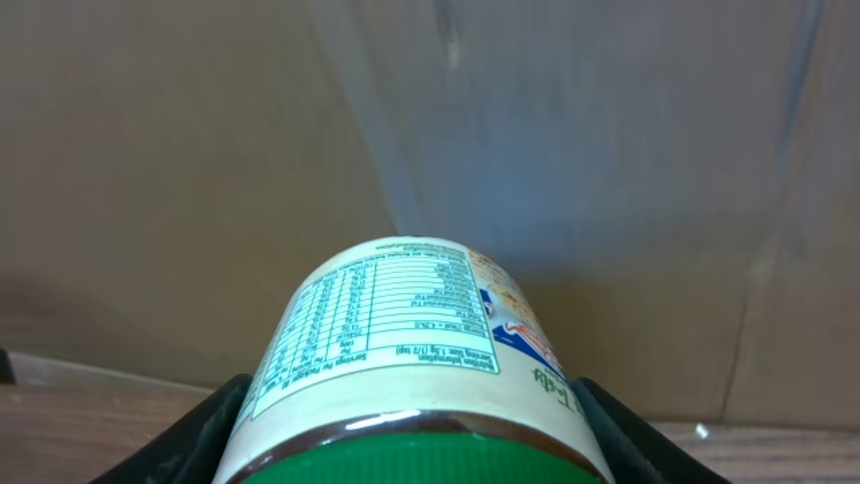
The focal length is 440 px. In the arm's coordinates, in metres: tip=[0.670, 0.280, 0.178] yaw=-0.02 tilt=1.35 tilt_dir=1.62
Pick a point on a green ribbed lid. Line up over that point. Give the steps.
Green ribbed lid: at (427, 457)
Going straight down, the gripper lands at: (425, 400)
Error right in the picture ≈ 0.009 m
Error up in the picture ≈ -0.026 m
Picture right, in the arm's axes = (cos(yaw), sin(yaw)) = (cos(-0.02), sin(-0.02)) = (1.000, -0.020)
Picture up, in the arm's axes = (-sin(yaw), cos(yaw)) = (0.020, 1.000)
Move = error right × picture right + error up × picture up = 0.009 × (1.000, -0.020) + (-0.026) × (0.020, 1.000) = (0.008, -0.026) m
Target = tip + move = (0.670, 0.280) + (0.008, -0.026) = (0.678, 0.254) m
Distance to move = √(0.008² + (-0.026)²) = 0.027 m
Lined up to begin with (within 0.02 m)? 0.027 ≥ 0.02, so no
